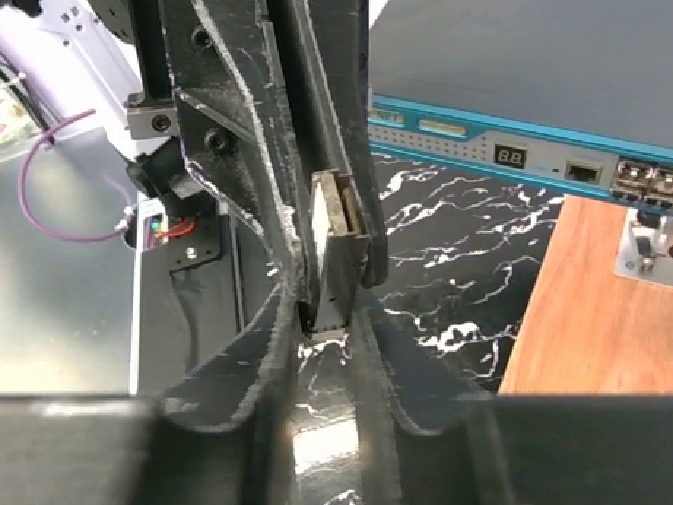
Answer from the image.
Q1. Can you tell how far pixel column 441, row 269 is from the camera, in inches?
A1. 24.3

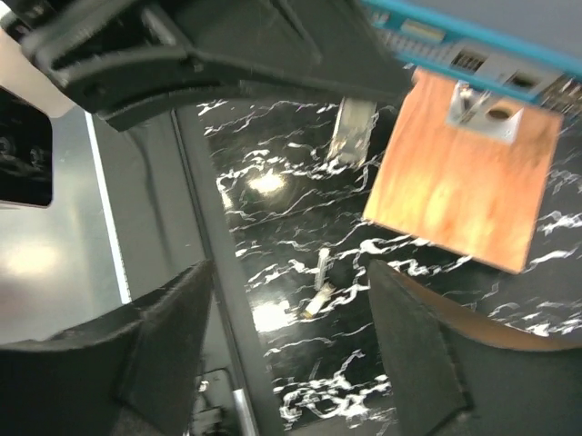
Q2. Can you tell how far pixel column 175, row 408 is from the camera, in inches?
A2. 3.9

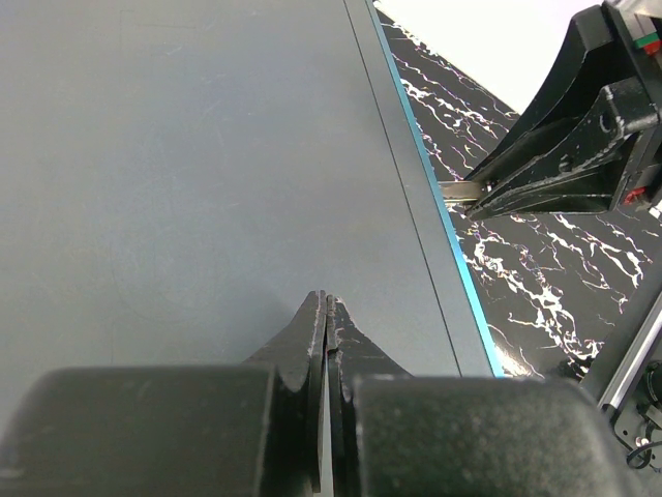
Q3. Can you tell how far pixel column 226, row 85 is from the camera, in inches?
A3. 9.6

